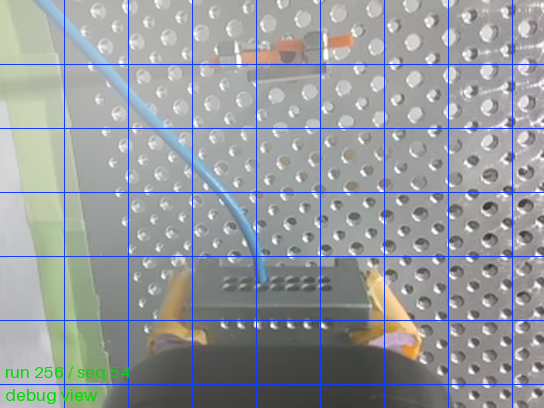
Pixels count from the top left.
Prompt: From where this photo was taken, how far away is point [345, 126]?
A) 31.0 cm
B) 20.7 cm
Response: A

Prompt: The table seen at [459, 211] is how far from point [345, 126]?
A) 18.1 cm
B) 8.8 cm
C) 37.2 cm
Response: B

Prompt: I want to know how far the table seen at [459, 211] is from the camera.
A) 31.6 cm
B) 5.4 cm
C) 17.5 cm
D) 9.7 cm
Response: A

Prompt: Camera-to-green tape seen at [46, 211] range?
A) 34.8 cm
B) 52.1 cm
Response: A

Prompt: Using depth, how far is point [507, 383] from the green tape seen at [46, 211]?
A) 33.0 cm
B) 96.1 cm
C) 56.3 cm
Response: A

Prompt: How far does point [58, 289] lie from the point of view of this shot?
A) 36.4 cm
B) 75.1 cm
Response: A

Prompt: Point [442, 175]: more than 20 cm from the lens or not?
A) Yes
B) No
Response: A

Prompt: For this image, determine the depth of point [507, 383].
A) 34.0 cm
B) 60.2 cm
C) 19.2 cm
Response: A

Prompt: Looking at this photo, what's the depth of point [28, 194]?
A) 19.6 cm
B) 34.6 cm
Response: B

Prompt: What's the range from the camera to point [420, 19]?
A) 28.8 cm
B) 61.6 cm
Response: A

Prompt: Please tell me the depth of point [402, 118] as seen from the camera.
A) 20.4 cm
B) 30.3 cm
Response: B

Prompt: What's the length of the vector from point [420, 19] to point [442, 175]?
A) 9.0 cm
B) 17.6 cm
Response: A

